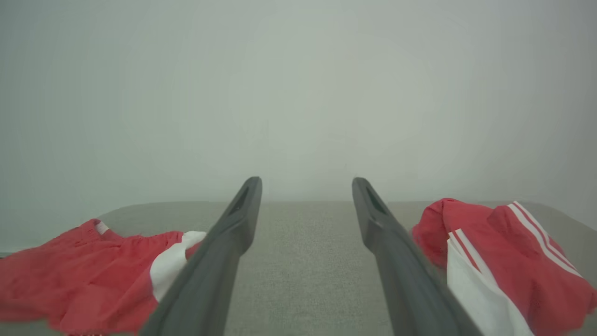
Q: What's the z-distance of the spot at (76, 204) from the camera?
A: 0.597 metres.
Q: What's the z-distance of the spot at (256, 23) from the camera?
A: 0.501 metres.
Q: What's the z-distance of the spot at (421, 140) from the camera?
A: 0.639 metres.
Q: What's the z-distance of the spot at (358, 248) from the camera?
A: 0.338 metres.
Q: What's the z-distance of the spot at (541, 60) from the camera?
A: 0.596 metres.
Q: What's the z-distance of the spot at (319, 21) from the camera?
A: 0.513 metres.
